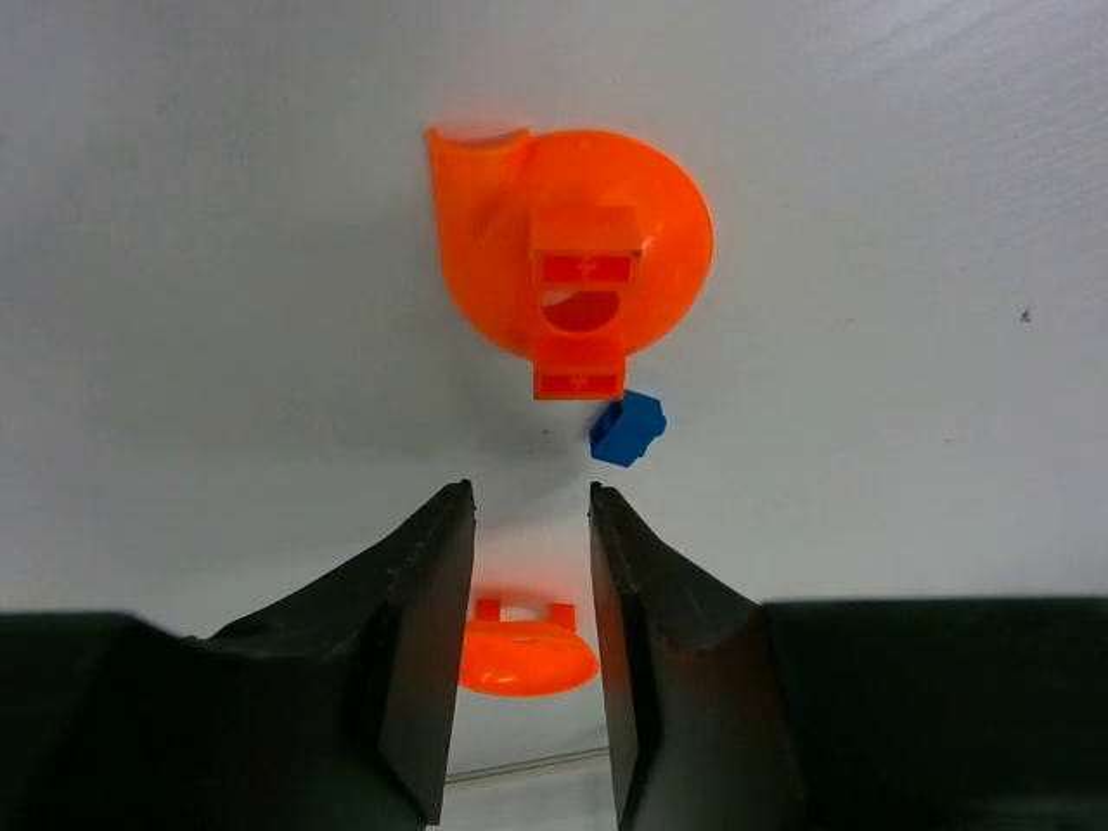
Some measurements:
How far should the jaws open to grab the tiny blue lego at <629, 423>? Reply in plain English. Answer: Side to side, the width of the tiny blue lego at <629, 423> is about 13 millimeters.
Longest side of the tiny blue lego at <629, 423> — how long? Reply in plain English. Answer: Measured end to end, the tiny blue lego at <629, 423> is approximately 18 millimeters.
